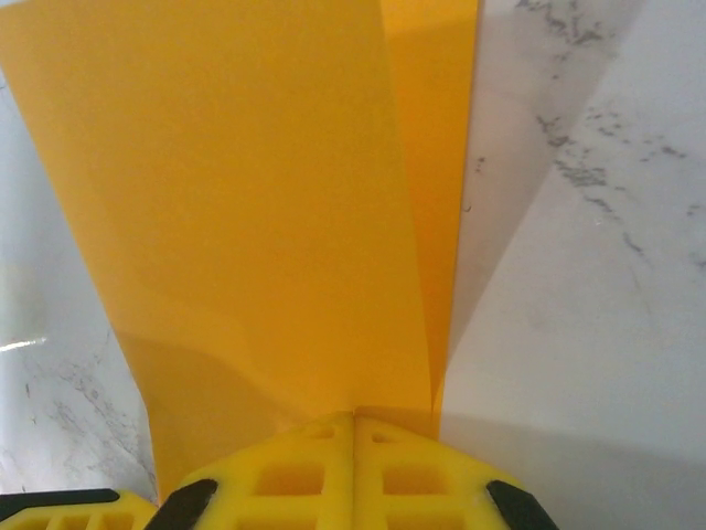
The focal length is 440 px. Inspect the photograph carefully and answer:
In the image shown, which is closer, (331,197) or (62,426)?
(331,197)

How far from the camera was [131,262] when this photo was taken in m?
0.12

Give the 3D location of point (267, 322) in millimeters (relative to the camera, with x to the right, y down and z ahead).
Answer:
(-20, 13, 102)

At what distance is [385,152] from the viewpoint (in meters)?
0.08

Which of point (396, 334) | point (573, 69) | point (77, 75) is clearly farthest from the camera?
point (77, 75)

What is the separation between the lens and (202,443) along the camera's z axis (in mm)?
130

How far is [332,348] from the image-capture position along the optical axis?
92mm

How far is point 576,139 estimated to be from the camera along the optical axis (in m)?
0.06

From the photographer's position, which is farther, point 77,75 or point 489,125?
point 77,75

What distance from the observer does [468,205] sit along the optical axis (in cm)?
7.2

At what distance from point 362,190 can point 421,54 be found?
25mm

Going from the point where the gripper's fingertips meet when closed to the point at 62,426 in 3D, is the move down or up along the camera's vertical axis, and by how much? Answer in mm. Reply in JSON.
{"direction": "down", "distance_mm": 37}

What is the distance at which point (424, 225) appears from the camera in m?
0.08

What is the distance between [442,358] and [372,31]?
0.187ft

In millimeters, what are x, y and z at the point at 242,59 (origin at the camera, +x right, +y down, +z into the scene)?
(-21, -40, 83)

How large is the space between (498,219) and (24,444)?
281 mm

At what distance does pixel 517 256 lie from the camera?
69 millimetres

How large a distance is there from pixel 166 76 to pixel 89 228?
5.9cm

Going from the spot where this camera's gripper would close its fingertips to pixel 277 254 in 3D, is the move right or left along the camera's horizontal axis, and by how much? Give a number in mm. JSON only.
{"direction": "left", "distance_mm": 17}

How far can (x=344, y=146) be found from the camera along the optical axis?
0.258 feet

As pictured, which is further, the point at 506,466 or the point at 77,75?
the point at 77,75

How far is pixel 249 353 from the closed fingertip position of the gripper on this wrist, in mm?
34

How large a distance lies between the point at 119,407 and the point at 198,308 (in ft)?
0.25

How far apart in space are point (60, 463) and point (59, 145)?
6.46 inches

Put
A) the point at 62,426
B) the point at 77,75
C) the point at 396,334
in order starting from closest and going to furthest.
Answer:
the point at 396,334
the point at 77,75
the point at 62,426

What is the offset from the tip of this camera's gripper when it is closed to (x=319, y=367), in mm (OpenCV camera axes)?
(-8, -14, 3)

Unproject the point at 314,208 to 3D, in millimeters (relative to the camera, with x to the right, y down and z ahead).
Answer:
(-7, -12, 86)
